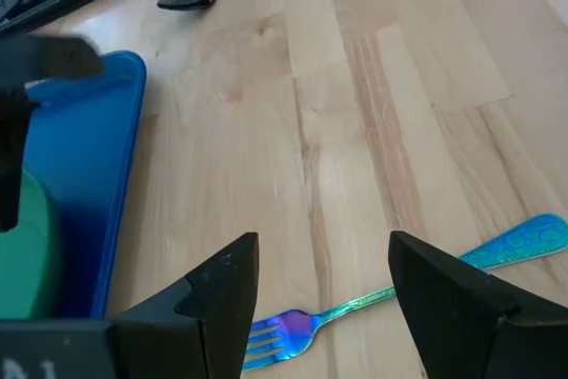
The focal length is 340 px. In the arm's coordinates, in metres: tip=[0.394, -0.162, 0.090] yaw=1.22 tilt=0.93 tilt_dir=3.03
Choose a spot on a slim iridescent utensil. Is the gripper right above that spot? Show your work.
Slim iridescent utensil: pixel (282, 333)
Where the gripper would land: (365, 312)
Offset right in the picture ≈ -0.049 m
Offset up in the picture ≈ -0.008 m
Picture right, in the arm's axes = (cos(yaw), sin(yaw)) = (cos(1.22), sin(1.22)) = (0.344, 0.939)
Picture up, in the arm's axes = (-sin(yaw), cos(yaw)) = (-0.939, 0.344)
Move = offset right * picture right + offset up * picture up = -0.049 * (0.344, 0.939) + (-0.008) * (-0.939, 0.344) = (-0.009, -0.049) m
New position = tip + move = (0.394, -0.162) + (-0.009, -0.049) = (0.385, -0.211) m
Length of the move = sqrt((-0.009)^2 + (-0.049)^2) = 0.050 m
Lined up (within 0.02 m)? 0.050 >= 0.02, so no
